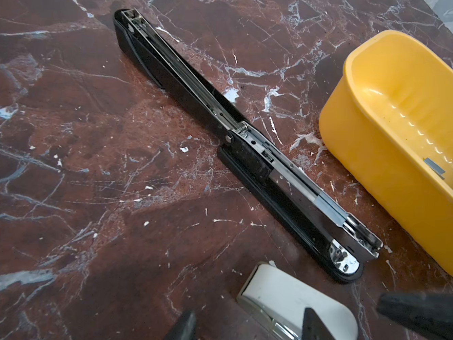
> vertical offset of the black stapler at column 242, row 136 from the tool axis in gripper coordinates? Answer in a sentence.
Move 4.3 cm up.
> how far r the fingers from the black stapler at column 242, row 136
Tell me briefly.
Close to 12.2 cm.
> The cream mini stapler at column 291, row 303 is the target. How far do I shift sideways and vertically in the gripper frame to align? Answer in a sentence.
You'd move 2.4 cm right and 2.0 cm down.
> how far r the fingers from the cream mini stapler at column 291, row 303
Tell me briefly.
Close to 4.0 cm.
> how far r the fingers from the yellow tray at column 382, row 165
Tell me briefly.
Close to 16.7 cm.
